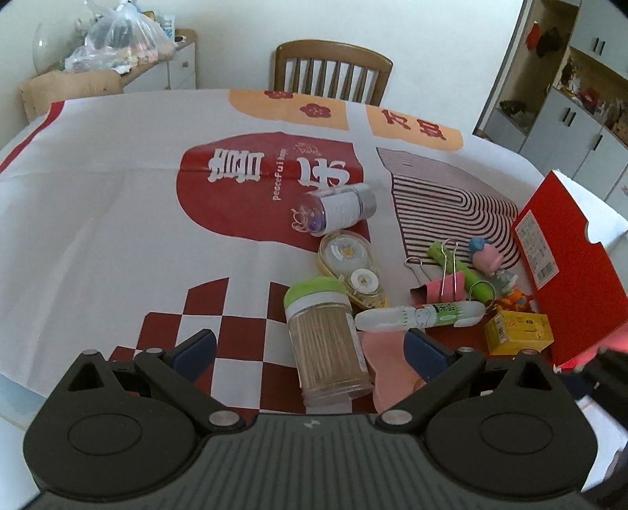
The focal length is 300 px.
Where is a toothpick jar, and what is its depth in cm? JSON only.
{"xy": [326, 337], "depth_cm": 17.4}
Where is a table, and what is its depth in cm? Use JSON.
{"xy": [98, 220], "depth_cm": 24.9}
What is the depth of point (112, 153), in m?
0.319
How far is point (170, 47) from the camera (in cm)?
57.8
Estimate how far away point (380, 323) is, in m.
0.192
